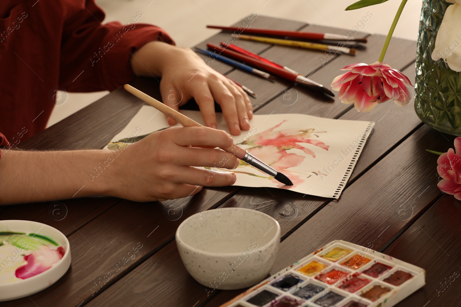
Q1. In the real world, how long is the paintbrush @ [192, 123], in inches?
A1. 7.6

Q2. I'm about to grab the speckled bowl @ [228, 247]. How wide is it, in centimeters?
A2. 8.7

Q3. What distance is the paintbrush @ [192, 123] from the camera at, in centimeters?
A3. 67.0

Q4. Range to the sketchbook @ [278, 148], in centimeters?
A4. 75.1

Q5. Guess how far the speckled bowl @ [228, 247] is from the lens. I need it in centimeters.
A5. 60.2

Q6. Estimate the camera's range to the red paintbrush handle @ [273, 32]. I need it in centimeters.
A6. 100.6

